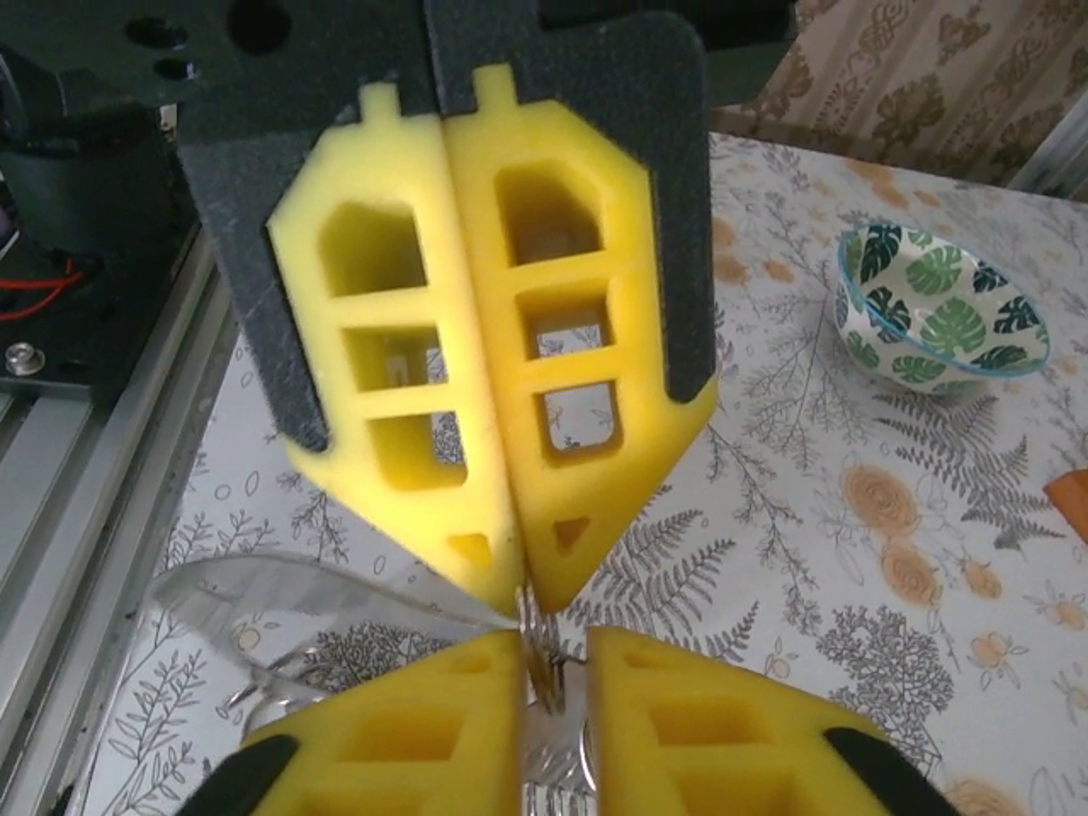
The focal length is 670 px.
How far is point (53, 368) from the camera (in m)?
0.27
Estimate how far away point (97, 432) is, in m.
0.27
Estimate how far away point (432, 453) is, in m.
0.09
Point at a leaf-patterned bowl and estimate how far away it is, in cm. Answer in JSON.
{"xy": [930, 318], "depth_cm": 41.4}
